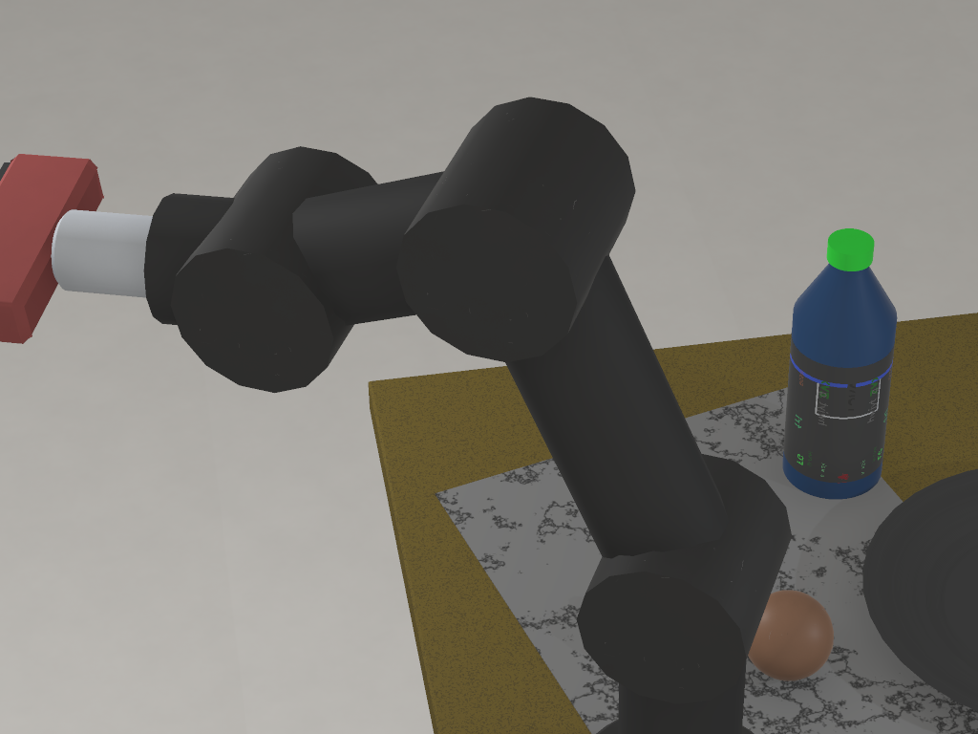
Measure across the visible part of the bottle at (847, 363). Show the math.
Real size ≈ 6.7 cm
Endpoints: (790, 360), (891, 367)
Size in pixels = √((891 - 790)² + (367 - 360)²) = 101 px
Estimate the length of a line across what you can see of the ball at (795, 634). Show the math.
Real size ≈ 5.5 cm
Endpoints: (779, 680), (810, 597)
Size in pixels = √((810 - 779)² + (680 - 597)²) = 89 px
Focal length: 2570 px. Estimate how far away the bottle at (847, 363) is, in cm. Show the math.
Distance from the camera = focal length · real size / size in pixels = 2570 · 6.7 / 101 = 170.5 cm
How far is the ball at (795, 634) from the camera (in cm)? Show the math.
Distance from the camera = focal length · real size / size in pixels = 2570 · 5.5 / 89 = 158.8 cm
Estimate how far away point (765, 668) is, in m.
1.600
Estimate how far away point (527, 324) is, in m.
1.274
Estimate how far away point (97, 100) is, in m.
3.917
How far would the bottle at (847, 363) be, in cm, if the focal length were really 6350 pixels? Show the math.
Distance from the camera = focal length · real size / size in pixels = 6350 · 6.7 / 101 = 421.2 cm
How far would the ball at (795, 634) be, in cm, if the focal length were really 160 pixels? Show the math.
Distance from the camera = focal length · real size / size in pixels = 160 · 5.5 / 89 = 9.9 cm
